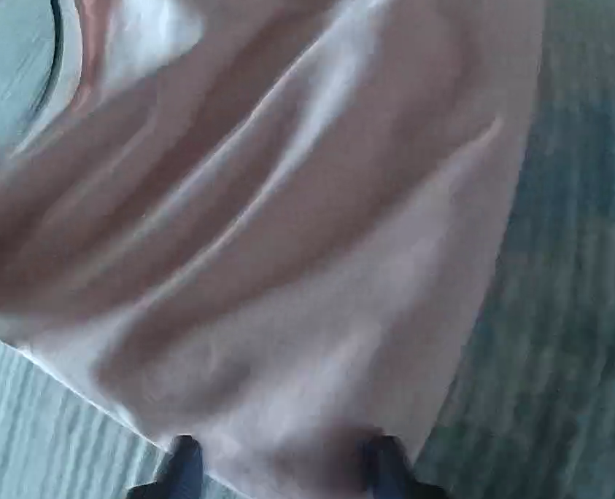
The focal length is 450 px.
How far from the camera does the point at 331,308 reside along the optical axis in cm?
12.4

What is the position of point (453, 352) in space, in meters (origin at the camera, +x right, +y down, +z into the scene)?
(0.041, 0.027, 0.118)

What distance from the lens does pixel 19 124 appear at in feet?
0.760

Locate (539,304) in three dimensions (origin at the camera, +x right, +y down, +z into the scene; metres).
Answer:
(0.067, 0.014, 0.118)

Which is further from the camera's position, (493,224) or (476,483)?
(493,224)

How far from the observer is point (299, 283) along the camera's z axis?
130 millimetres

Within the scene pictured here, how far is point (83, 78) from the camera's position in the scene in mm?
198

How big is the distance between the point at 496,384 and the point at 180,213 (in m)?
0.112

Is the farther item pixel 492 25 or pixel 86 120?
pixel 86 120

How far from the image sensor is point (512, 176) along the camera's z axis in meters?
0.132

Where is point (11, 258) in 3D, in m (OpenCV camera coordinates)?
(-0.123, -0.001, 0.160)

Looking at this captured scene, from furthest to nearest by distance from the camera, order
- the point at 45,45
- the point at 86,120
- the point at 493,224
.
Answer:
1. the point at 45,45
2. the point at 86,120
3. the point at 493,224

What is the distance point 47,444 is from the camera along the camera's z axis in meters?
0.146

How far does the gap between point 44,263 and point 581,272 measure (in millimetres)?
189

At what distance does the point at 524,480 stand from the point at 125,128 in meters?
0.186

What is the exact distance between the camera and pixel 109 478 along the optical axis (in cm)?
13.4

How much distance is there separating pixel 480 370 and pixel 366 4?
13.4 centimetres

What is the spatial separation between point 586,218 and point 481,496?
9.1 centimetres

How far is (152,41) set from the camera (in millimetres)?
183

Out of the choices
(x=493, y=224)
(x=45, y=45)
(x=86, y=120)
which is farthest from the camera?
(x=45, y=45)

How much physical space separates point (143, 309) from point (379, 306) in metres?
0.073

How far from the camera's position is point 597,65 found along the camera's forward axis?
0.471 feet

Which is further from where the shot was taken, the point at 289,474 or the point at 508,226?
the point at 508,226
